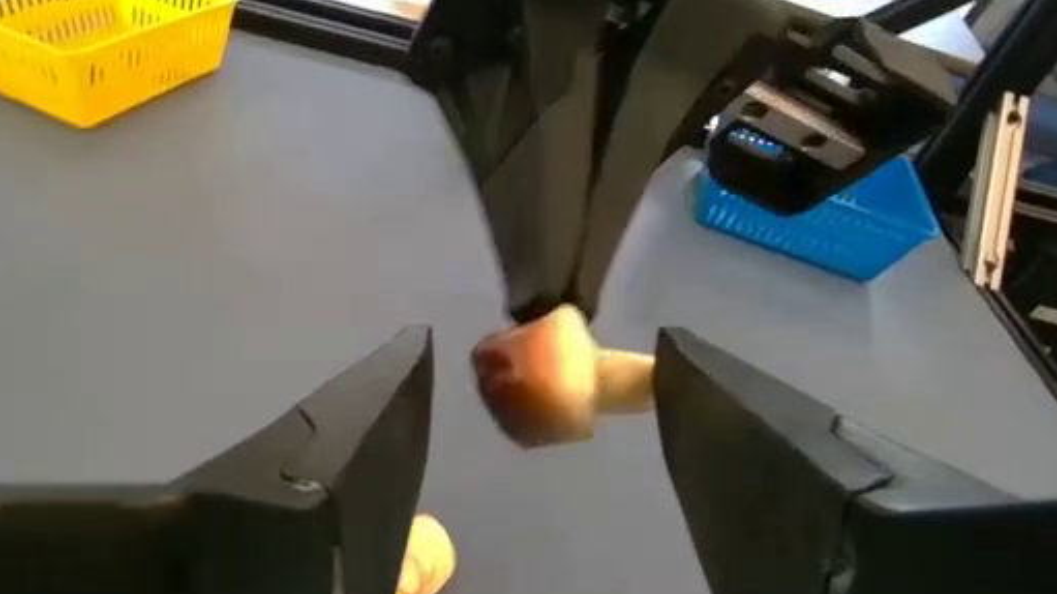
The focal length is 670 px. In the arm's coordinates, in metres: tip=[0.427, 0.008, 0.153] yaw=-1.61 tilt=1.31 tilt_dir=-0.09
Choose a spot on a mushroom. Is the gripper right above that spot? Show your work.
Mushroom: at (538, 377)
Spot straight below the gripper: (546, 359)
Offset right in the picture ≈ -0.003 m
Offset up in the picture ≈ -0.008 m
Picture right, in the arm's axes = (cos(yaw), sin(yaw)) = (cos(-1.61), sin(-1.61)) = (-0.039, -0.999)
Picture up, in the arm's axes = (-sin(yaw), cos(yaw)) = (0.999, -0.039)
Move = offset right · picture right + offset up · picture up = -0.003 · (-0.039, -0.999) + (-0.008) · (0.999, -0.039) = (-0.008, 0.003) m
New position = tip + move = (0.427, 0.008) + (-0.008, 0.003) = (0.419, 0.011) m
Distance to move = √((-0.008)² + 0.003²) = 0.009 m
Lined up (within 0.02 m)? 0.009 < 0.02, so yes
